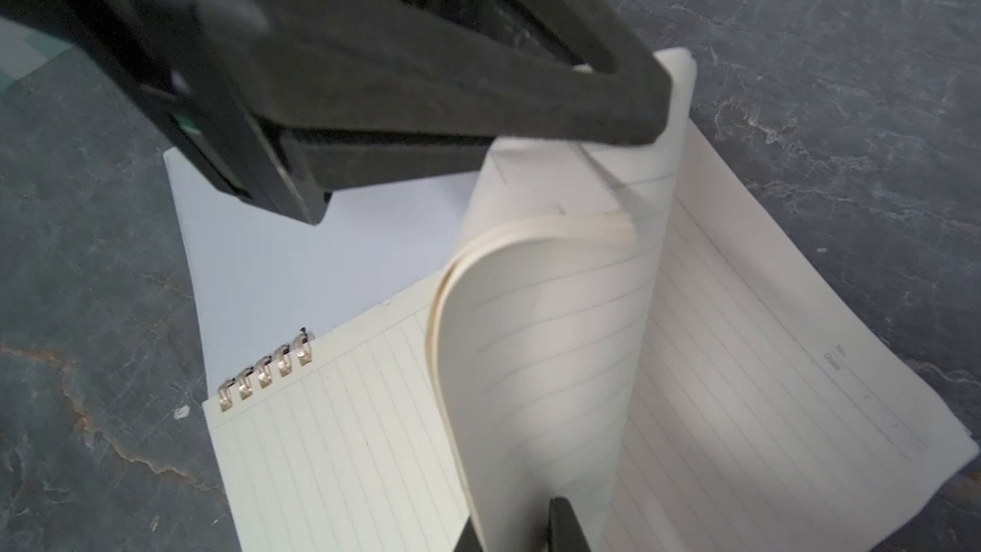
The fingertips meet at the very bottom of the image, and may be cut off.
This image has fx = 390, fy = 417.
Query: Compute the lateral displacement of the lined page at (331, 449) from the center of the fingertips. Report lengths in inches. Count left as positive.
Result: 3
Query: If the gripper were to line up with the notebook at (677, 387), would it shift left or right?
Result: right
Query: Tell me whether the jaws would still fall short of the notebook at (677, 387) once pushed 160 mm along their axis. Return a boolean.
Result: False
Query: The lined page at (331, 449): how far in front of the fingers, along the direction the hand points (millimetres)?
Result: 68
